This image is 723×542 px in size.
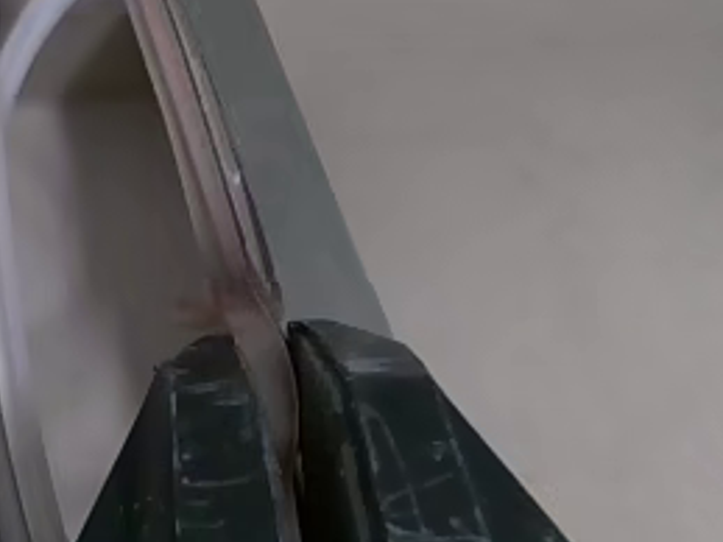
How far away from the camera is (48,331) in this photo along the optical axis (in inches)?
5.71

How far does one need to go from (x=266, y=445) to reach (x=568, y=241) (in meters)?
0.12

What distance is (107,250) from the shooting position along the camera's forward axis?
153 mm

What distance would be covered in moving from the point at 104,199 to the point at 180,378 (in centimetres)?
7.9

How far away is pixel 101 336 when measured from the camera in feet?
0.48

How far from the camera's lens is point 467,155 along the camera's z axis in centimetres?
19.0

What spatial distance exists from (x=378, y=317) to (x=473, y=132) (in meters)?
0.07

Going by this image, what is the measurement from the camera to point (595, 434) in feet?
0.55

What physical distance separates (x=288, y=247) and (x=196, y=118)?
1.21 inches

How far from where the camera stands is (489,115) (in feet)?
0.64

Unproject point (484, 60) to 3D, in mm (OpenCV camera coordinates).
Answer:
(21, -38, 203)

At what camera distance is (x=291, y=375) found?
9.1cm

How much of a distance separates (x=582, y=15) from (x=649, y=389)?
0.08 metres

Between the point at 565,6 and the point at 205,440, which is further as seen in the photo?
the point at 565,6

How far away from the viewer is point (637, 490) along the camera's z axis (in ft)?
0.55

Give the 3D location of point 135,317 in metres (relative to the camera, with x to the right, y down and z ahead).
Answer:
(-0.031, 0.006, 0.148)

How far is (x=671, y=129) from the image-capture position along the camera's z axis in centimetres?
20.7

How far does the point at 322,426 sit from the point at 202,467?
0.035ft

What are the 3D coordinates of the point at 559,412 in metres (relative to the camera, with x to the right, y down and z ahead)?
(0.028, 0.021, 0.169)
